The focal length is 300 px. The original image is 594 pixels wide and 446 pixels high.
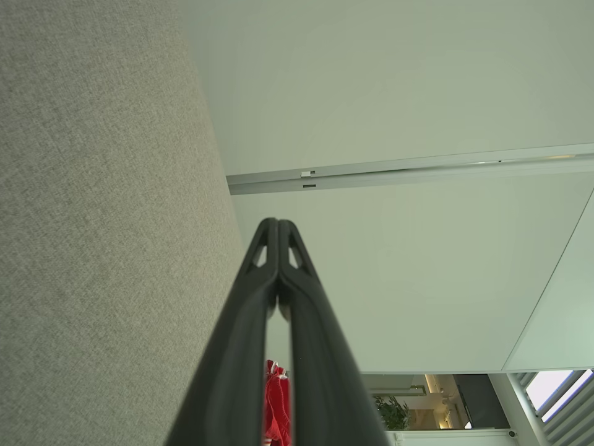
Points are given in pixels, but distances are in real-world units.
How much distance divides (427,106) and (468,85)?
11.2 centimetres

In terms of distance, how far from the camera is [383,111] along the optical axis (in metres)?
0.616

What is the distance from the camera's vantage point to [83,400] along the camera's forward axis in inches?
5.79

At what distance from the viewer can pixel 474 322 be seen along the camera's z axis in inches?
40.74

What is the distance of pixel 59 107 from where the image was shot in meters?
0.132

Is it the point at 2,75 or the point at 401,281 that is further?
the point at 401,281

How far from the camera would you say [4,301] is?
108 millimetres

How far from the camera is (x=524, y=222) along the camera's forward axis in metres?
0.788

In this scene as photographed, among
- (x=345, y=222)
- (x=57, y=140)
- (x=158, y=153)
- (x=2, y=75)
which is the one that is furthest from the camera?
(x=345, y=222)

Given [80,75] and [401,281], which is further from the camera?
[401,281]

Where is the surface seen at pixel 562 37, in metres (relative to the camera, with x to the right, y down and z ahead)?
(0.533, -0.372, 0.608)

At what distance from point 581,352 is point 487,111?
107.6 cm

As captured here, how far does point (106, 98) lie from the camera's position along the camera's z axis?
16.6 cm

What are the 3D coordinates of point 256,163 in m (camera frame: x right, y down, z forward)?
(-0.093, -0.137, 0.689)

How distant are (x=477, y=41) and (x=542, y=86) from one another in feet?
0.578

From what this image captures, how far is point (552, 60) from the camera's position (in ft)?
2.068

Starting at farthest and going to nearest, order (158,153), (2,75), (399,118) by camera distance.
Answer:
(399,118) → (158,153) → (2,75)

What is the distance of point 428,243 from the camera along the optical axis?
2.697 feet

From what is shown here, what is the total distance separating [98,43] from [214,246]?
0.718 ft

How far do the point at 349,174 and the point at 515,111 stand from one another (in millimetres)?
372

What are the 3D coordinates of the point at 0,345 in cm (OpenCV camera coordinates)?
(-11.9, 5.0, 10.7)

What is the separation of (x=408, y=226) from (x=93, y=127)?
2.455ft
